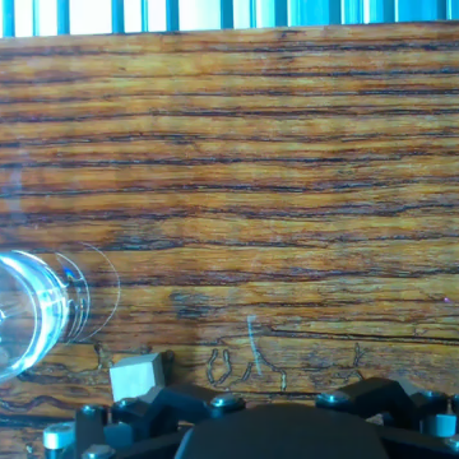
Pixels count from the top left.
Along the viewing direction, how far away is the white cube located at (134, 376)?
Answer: 0.383 m
